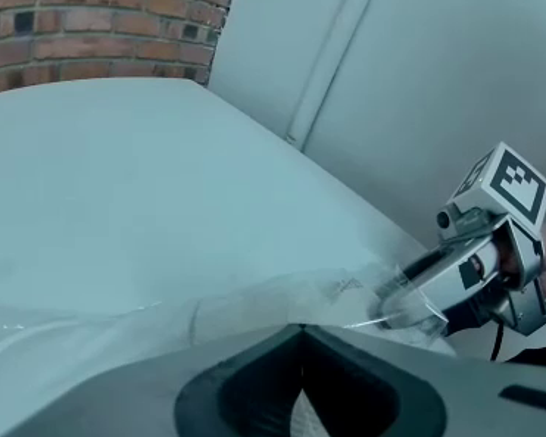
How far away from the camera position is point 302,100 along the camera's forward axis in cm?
44.6

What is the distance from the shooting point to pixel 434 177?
13.23 inches

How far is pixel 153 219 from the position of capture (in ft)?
0.64

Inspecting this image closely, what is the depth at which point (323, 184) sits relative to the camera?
35.4 centimetres

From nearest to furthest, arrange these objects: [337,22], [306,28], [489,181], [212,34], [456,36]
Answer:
[489,181]
[456,36]
[337,22]
[306,28]
[212,34]

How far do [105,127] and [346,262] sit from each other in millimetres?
376

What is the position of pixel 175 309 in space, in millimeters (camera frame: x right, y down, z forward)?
(-69, 63, 146)

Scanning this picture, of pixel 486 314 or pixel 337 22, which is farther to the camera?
pixel 337 22

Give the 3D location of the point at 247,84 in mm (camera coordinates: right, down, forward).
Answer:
(-73, -359, 550)

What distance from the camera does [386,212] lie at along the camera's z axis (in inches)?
16.33

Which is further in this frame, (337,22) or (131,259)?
(337,22)

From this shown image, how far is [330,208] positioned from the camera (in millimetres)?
307

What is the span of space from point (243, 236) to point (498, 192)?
8.90 inches

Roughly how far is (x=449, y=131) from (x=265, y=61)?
17.63 inches

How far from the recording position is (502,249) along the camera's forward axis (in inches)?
5.04

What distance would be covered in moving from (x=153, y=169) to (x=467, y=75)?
0.49 metres

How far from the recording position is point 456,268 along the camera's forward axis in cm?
13.2

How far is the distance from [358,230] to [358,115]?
25.1 cm

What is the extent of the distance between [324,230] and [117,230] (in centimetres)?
21.7

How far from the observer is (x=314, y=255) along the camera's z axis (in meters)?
0.23

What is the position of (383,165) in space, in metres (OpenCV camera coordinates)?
(0.213, -0.105, 0.395)

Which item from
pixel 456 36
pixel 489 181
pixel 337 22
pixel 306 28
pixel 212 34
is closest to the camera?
pixel 489 181

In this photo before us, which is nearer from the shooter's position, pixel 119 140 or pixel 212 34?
pixel 119 140
